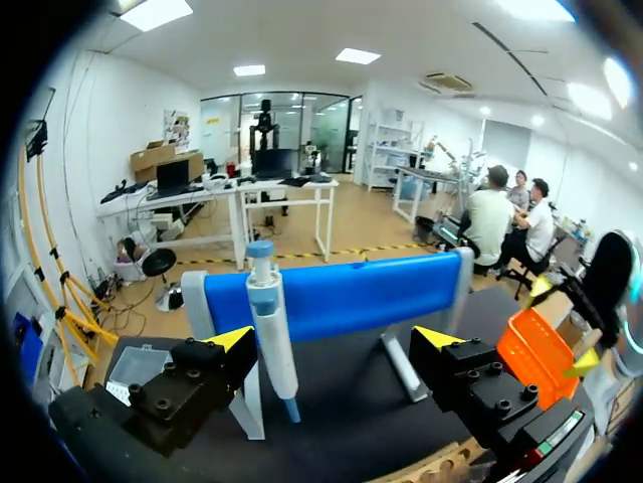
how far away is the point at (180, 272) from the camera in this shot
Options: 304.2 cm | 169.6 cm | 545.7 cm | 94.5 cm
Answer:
169.6 cm
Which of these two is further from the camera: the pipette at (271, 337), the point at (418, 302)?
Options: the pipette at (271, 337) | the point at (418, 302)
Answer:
the point at (418, 302)
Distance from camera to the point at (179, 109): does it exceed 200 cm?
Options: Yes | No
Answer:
Yes
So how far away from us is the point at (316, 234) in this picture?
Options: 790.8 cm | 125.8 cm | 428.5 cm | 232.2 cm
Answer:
232.2 cm
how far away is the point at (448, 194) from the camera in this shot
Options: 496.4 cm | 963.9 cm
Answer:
496.4 cm
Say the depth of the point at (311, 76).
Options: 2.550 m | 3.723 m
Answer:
3.723 m
